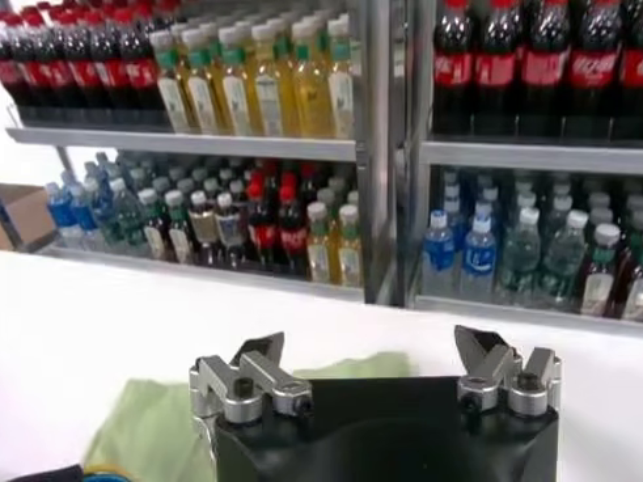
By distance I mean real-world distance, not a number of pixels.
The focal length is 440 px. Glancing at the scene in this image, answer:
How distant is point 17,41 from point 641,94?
1.185m

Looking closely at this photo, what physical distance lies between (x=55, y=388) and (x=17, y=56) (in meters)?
0.980

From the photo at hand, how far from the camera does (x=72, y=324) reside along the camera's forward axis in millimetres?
321

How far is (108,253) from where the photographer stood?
118.1 cm

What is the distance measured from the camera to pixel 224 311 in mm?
312

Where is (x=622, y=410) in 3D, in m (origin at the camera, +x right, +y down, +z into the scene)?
(0.156, 0.088, 0.209)

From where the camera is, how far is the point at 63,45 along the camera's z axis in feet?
3.057

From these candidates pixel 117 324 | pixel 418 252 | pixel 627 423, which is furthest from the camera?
pixel 418 252

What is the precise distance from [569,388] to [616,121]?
0.601 m

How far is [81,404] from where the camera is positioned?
0.853 feet

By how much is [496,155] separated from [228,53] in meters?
0.518

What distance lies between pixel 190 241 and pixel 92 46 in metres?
0.445

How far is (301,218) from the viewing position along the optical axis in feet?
3.050

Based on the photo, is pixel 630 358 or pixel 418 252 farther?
pixel 418 252

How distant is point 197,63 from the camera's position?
2.800 ft

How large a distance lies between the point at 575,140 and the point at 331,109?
423 mm

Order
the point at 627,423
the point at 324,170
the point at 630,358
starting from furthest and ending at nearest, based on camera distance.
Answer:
the point at 324,170, the point at 630,358, the point at 627,423

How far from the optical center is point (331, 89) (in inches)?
30.45

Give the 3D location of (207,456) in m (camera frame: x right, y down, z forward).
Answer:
(-0.056, 0.107, 0.220)

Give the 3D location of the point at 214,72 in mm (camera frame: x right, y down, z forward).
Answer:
(-205, -324, 860)

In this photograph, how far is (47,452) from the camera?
0.236 meters

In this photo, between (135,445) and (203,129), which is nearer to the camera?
(135,445)

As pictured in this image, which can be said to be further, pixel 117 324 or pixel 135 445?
pixel 117 324
